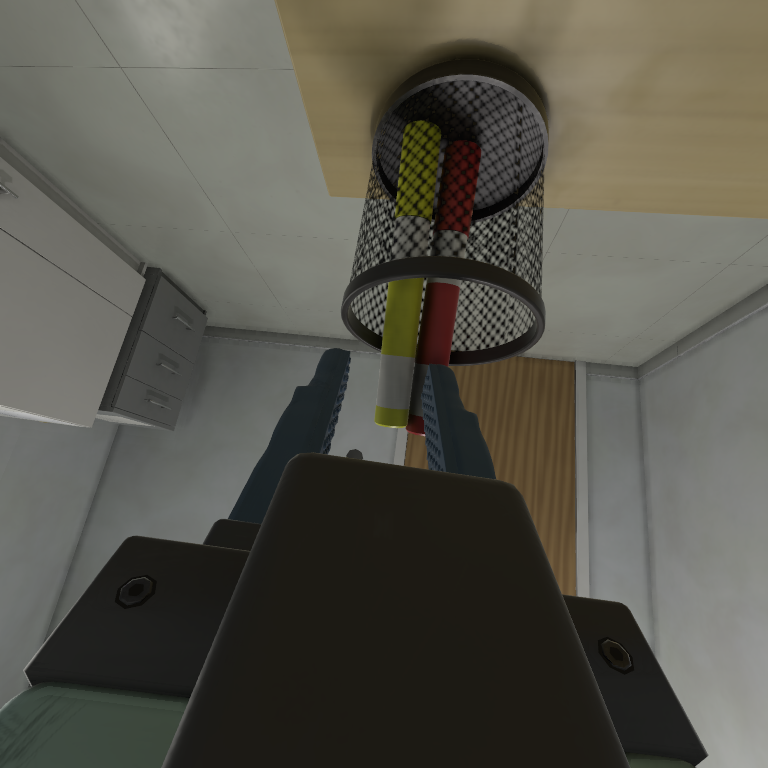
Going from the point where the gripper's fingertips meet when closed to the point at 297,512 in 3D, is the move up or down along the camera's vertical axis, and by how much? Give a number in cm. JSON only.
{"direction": "down", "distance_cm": 1.8}

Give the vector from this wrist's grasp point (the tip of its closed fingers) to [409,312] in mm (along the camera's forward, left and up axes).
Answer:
(5, -10, 28)

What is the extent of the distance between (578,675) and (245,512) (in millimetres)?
66

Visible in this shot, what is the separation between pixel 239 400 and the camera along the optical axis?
2333 millimetres

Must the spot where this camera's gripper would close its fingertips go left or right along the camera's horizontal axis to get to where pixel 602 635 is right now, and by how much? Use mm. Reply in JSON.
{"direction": "right", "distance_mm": 31}

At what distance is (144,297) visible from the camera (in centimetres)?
182.3

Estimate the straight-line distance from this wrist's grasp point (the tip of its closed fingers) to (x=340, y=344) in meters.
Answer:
2.240

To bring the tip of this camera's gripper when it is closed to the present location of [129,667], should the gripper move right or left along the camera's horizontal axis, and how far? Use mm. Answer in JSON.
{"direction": "left", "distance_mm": 31}

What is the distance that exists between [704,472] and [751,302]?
2.263 ft

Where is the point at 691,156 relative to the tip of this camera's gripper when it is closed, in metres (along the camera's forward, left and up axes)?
(0.007, -0.139, 0.099)

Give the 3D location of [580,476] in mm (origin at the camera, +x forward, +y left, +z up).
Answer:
(2024, -1030, -485)

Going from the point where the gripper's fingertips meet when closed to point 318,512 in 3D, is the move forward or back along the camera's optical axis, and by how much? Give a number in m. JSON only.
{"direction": "back", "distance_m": 0.127}

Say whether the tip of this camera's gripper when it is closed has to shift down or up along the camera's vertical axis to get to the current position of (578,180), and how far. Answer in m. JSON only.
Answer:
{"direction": "up", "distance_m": 0.099}

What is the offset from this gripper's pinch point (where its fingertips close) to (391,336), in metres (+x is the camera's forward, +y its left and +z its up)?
(0.007, -0.002, 0.017)

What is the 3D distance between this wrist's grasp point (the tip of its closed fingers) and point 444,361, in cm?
3.0

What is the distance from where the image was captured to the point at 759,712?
1.243 meters

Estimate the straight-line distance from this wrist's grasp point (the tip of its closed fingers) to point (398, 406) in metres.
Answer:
0.018

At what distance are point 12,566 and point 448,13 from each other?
8.618 feet

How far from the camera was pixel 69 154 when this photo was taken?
1.251m

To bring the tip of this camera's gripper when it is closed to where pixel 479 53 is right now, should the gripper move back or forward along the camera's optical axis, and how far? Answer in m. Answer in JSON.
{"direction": "back", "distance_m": 0.020}
